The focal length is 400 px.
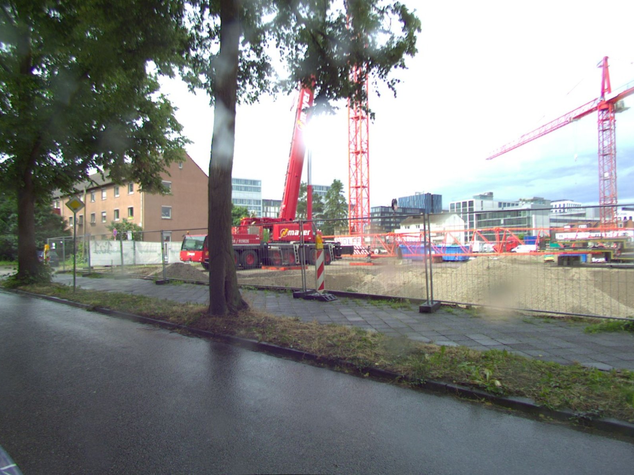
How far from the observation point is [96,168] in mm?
16877

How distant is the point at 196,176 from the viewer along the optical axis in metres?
46.8

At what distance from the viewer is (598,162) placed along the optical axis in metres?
77.3

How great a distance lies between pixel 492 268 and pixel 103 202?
4451 centimetres

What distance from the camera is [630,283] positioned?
25.1m

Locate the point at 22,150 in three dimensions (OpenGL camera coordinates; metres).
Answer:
(-10.30, 2.97, -13.13)

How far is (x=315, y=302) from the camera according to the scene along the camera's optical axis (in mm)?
9819

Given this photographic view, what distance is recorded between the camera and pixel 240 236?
27697 millimetres

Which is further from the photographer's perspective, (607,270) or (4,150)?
(607,270)

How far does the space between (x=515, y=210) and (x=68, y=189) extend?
54.9 ft

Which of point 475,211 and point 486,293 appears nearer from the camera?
point 475,211

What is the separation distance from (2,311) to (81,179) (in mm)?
9119

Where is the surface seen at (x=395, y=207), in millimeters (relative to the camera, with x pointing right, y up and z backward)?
(7239, 2706, -37336)

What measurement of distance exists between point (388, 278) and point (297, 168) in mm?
12970

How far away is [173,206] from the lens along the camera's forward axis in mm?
44018

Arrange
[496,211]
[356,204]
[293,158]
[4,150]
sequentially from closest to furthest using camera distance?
[496,211], [4,150], [293,158], [356,204]

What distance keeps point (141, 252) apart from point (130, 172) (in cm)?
1252

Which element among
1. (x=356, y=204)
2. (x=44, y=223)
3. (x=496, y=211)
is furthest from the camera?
(x=356, y=204)

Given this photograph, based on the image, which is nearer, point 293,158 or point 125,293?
point 125,293

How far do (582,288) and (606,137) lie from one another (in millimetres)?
74410

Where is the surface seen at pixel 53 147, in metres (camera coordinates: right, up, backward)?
(-9.00, 2.98, -12.89)

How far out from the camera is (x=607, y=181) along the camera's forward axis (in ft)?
255

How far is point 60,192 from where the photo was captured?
15615 millimetres
